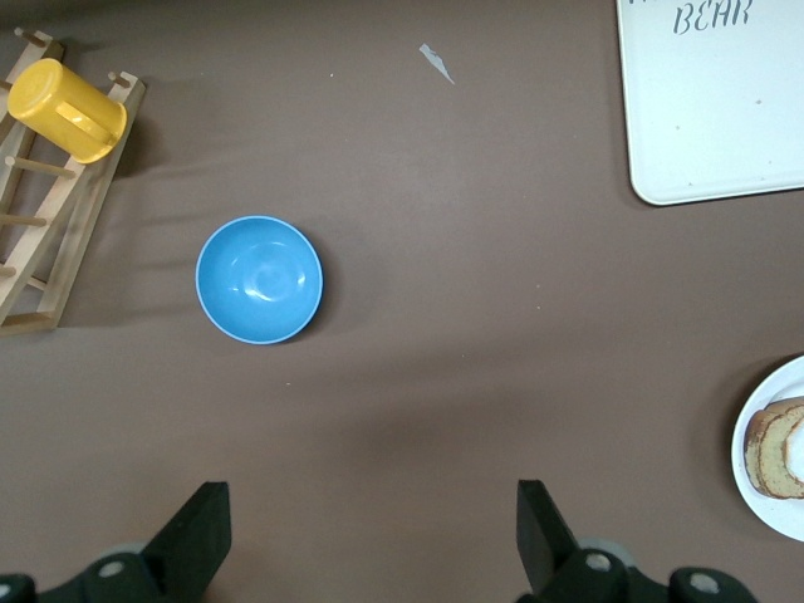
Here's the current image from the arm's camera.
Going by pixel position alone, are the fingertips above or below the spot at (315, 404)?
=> In the photo, the fingertips are below the spot at (315, 404).
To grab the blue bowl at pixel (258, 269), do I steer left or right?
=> The blue bowl? left.
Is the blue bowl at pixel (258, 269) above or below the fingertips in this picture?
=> The blue bowl at pixel (258, 269) appears above the fingertips in the picture.
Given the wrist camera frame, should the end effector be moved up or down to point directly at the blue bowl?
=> Shift up, then it points at the blue bowl.
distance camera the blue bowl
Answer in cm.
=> Looks like 55 cm.
